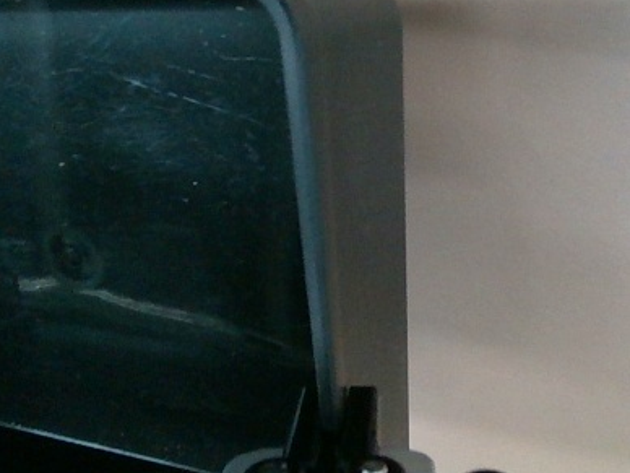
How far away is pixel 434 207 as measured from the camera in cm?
35.1

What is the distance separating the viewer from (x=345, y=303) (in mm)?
142

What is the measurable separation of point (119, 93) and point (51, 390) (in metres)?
0.147

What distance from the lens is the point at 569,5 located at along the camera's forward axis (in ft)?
0.890

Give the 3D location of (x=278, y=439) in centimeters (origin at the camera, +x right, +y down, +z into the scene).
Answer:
(-1.5, 8.5, 27.3)

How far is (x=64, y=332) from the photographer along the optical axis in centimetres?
28.7

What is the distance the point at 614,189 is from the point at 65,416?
0.281 metres

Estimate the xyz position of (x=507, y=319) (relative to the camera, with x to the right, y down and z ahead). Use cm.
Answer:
(11.2, 4.8, 36.1)

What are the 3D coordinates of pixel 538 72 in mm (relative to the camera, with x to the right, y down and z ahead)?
(108, -80, 291)

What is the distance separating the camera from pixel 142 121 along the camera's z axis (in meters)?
0.233

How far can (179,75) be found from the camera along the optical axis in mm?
221

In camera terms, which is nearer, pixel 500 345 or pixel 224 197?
pixel 224 197

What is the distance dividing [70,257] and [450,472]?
0.292 m

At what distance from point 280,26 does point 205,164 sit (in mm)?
125

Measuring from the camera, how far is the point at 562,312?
34.3 centimetres

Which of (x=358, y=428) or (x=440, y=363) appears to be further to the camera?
(x=440, y=363)

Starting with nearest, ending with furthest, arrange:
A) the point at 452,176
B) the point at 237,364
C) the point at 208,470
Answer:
1. the point at 237,364
2. the point at 208,470
3. the point at 452,176

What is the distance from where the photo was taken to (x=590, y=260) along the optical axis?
322 millimetres

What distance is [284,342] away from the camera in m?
0.258

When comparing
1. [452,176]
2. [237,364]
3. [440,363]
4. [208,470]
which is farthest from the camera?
[440,363]

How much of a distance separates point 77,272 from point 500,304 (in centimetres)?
22.5

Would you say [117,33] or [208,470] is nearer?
[117,33]

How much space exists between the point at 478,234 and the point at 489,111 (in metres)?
0.072
